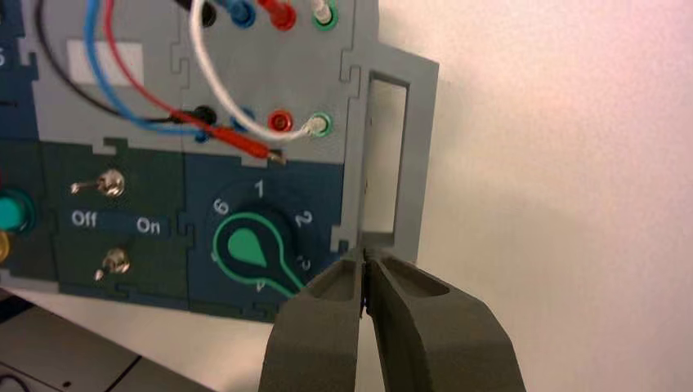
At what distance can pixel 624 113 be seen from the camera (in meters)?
0.20

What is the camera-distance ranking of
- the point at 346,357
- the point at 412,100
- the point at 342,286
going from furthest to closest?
the point at 412,100, the point at 342,286, the point at 346,357

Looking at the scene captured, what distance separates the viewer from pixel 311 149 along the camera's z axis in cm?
20.1

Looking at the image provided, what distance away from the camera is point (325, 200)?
20.5cm

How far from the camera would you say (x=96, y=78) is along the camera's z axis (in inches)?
8.27

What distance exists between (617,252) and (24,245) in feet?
1.29

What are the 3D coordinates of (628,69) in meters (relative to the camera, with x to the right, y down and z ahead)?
(0.159, -0.071, 0.190)

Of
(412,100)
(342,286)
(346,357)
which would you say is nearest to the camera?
(346,357)

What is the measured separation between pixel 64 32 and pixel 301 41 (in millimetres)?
146

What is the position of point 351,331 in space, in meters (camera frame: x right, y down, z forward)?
(0.002, 0.028, 0.073)

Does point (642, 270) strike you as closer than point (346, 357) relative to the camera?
No

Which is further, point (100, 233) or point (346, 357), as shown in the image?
point (100, 233)

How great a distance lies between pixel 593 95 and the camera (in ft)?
0.64

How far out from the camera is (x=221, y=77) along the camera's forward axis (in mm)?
199

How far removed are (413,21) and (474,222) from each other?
0.412ft

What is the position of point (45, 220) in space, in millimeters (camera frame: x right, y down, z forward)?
(-201, 15, 234)

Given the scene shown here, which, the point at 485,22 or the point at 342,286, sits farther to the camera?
the point at 485,22

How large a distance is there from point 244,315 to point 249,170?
0.317 ft

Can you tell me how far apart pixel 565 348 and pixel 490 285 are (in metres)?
0.07

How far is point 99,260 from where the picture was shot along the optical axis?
235 millimetres

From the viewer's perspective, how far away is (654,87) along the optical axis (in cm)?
19.0

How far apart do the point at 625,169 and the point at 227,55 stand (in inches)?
9.43

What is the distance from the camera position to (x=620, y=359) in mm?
223
